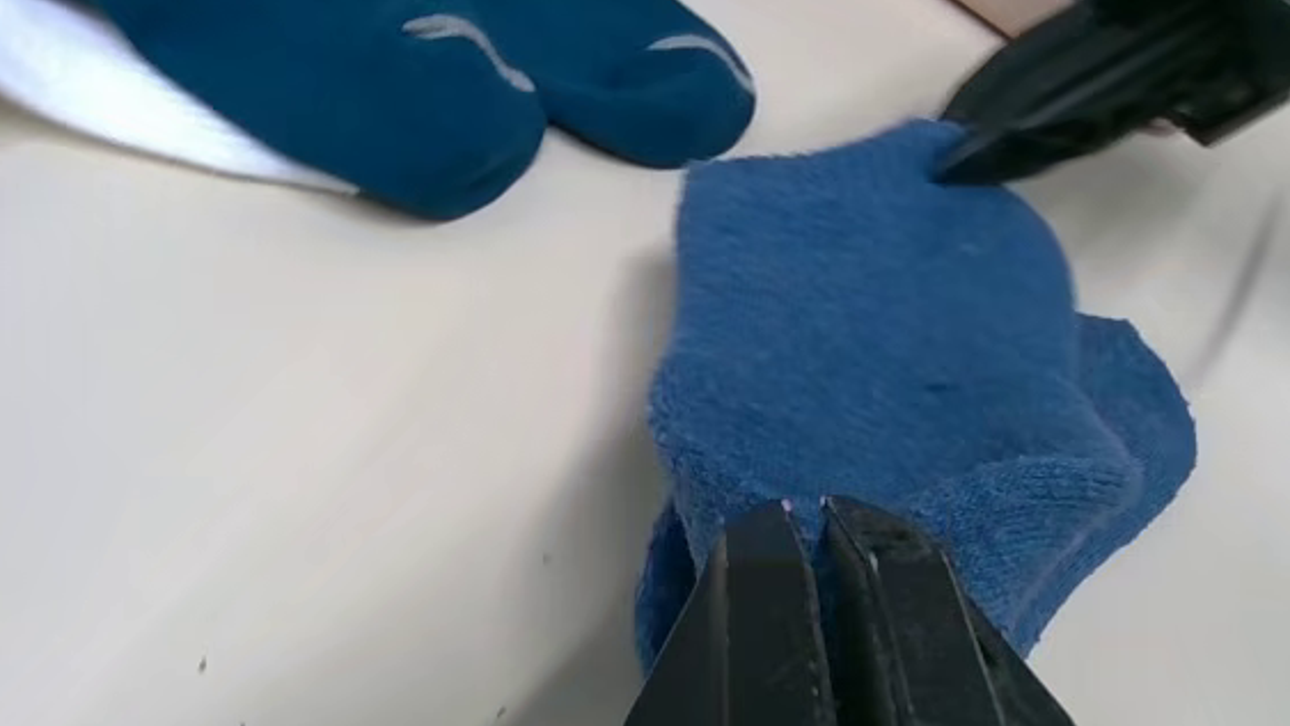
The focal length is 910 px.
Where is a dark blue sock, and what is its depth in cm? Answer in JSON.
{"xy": [876, 337], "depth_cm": 17.4}
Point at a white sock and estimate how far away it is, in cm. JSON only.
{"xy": [67, 62], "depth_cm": 18.6}
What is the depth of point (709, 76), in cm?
25.4
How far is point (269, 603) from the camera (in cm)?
14.2
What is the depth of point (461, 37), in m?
0.207
